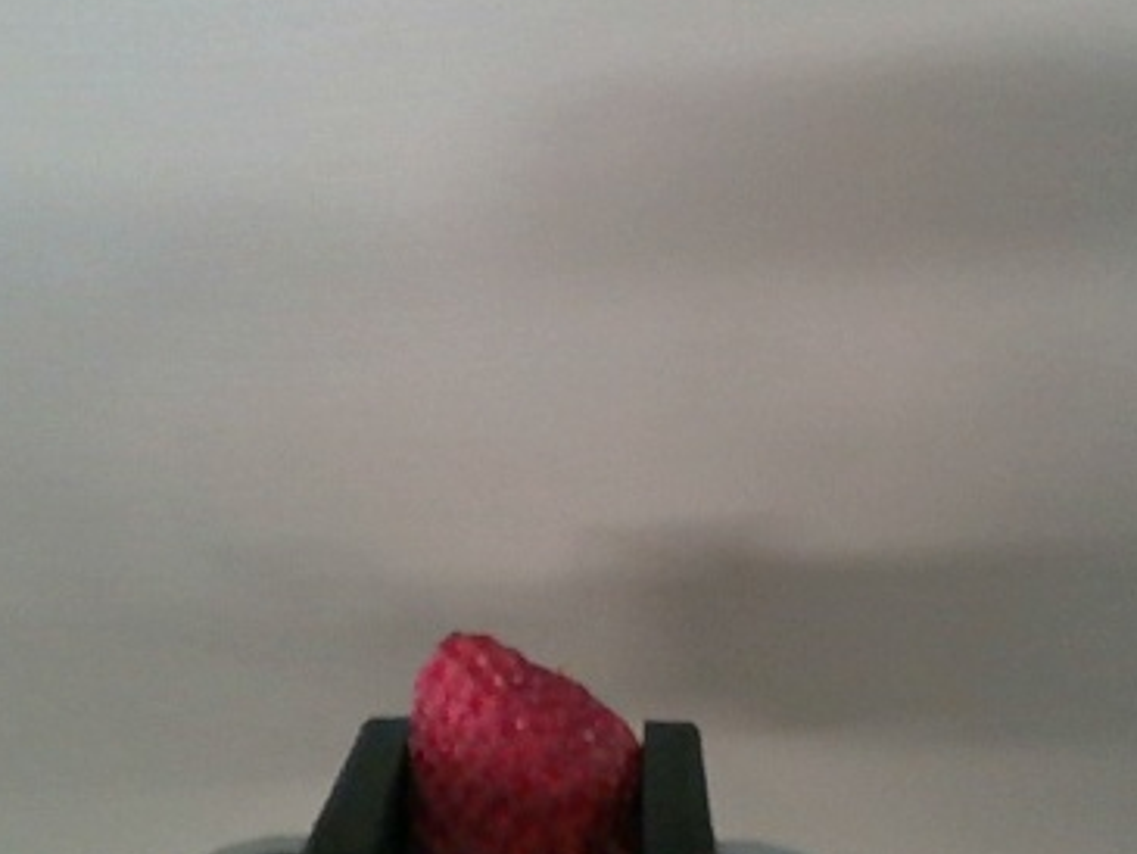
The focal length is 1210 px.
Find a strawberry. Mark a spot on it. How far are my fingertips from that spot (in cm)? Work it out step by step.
Where the fingertips would meet: at (536, 793), depth ≈ 16.4 cm
Strawberry: at (528, 768), depth ≈ 13.9 cm
Forward = object depth - fingertip depth = 13.9 - 16.4 = -2.5 cm
Right of the fingertips ≈ 0.1 cm
Down from the fingertips ≈ -1.2 cm
Distance = √(forward² + right² + down²) = √((-2.5)² + 0.1² + (-1.2)²) = 2.8 cm
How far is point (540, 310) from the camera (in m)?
0.19
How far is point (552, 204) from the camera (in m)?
0.19
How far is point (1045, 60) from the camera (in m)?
0.17
